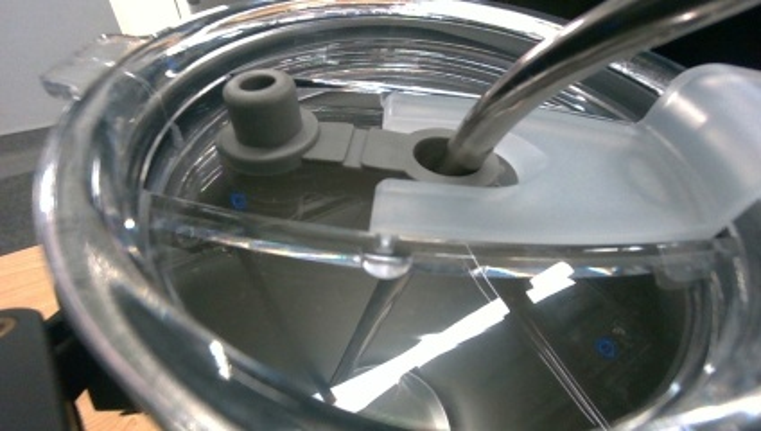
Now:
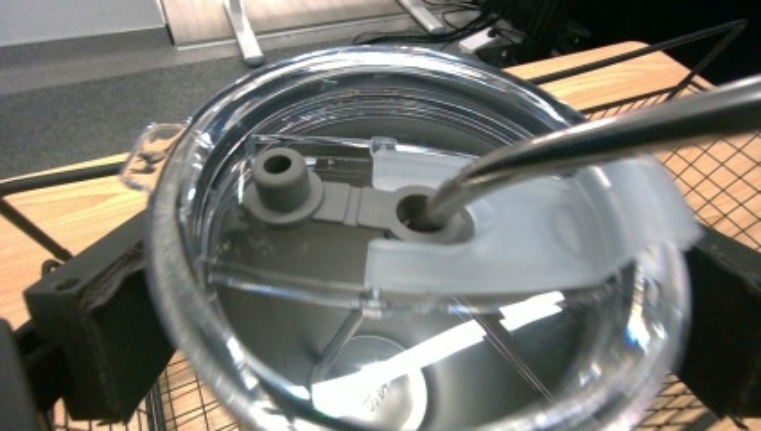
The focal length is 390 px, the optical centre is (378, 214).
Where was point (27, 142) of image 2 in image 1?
[27, 219]
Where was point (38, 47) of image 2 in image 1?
[33, 133]
